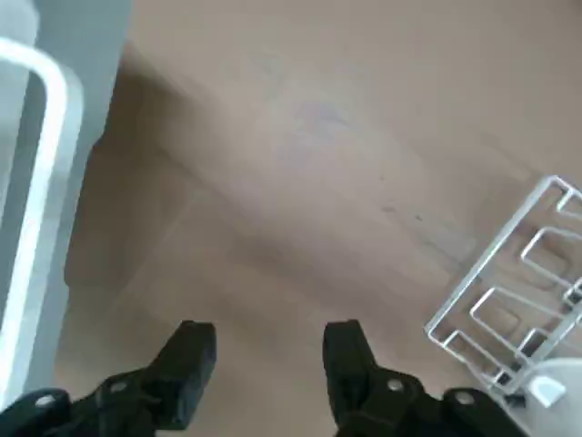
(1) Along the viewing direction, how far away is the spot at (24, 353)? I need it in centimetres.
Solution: 15.6 centimetres
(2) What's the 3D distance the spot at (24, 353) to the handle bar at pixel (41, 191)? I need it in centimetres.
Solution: 7.5 centimetres
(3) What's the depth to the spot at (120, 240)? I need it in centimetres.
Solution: 40.6 centimetres
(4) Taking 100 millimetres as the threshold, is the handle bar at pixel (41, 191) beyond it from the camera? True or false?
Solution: True
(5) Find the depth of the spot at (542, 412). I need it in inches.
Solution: 12.7 inches
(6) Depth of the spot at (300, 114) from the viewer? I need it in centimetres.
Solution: 38.3 centimetres
